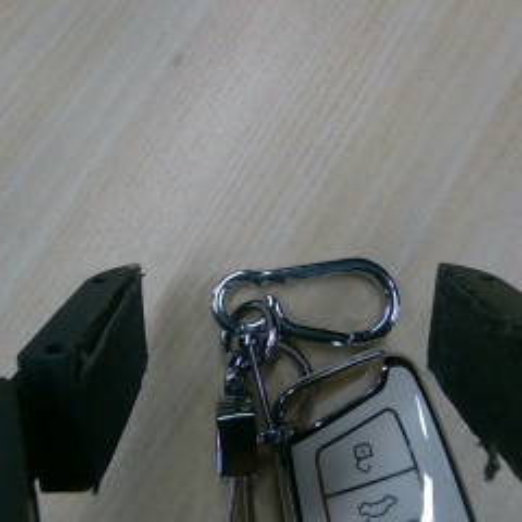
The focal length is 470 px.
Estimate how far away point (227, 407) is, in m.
0.105
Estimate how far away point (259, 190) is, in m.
0.123
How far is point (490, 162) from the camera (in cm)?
12.4
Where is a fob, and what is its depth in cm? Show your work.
Position in the image: (366, 464)
Endpoints: (283, 443), (441, 435)
Size in pixels = √((441 − 283)² + (443 − 435)²) = 158 px
Physical size ≈ 3.4 cm
Depth = focal length × physical size ÷ size in pixels = 470 × 3.4 ÷ 158 = 10.1 cm
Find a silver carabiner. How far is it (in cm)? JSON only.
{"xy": [346, 266], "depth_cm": 11.9}
